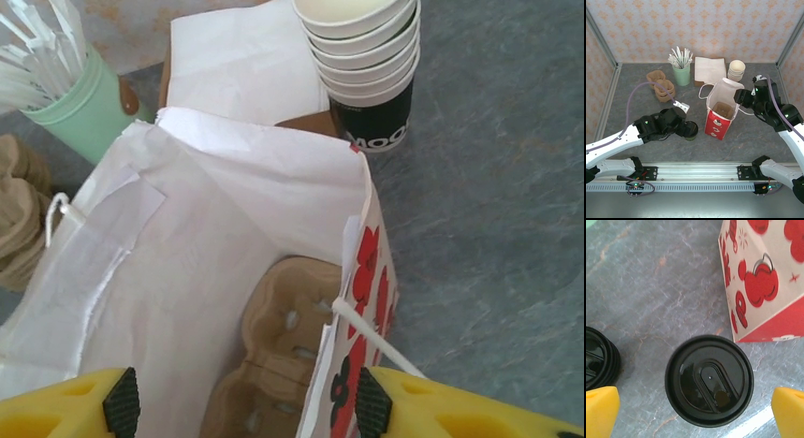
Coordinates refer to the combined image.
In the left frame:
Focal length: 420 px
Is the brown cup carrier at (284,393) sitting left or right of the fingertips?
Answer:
Right.
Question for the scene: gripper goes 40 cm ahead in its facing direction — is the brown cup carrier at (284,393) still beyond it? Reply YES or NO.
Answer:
NO.
